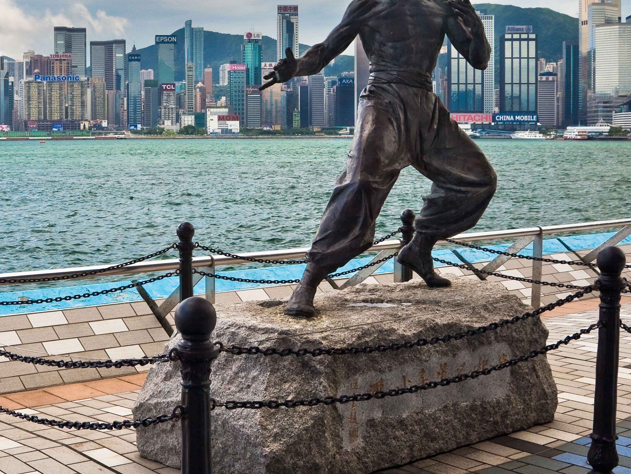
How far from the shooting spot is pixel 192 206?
45.5 meters

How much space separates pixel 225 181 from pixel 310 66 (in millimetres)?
58756

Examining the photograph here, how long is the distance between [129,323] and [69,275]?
0.83 meters

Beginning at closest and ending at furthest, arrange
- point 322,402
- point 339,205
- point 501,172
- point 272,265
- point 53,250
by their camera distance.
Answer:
1. point 322,402
2. point 339,205
3. point 272,265
4. point 53,250
5. point 501,172

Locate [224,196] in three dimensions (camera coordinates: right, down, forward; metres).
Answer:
(-5.14, -2.25, 51.74)

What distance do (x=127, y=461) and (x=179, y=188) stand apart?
2096 inches

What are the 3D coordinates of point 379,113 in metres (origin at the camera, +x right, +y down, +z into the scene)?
(0.44, -0.87, 6.62)

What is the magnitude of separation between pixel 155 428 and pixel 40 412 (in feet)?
5.06

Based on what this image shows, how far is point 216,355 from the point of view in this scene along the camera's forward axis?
3.61 meters

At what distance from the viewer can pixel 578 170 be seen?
3197 inches

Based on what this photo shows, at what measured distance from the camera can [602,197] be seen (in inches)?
2113

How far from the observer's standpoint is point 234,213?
41.8 m

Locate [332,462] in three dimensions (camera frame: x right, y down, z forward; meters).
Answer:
(0.09, 1.33, 5.57)

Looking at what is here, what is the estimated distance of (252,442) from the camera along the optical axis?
5336 mm

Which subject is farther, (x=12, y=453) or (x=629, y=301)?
(x=629, y=301)

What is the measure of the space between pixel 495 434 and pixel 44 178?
67174mm

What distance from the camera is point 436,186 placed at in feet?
23.8

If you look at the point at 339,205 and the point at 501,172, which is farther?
the point at 501,172

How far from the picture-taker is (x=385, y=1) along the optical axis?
22.3 ft

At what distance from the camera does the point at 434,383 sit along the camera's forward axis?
5071 mm

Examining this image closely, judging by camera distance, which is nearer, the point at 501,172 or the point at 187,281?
the point at 187,281

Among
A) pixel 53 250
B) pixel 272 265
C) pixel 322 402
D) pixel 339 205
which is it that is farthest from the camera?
pixel 53 250

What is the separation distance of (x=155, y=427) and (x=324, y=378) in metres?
1.21
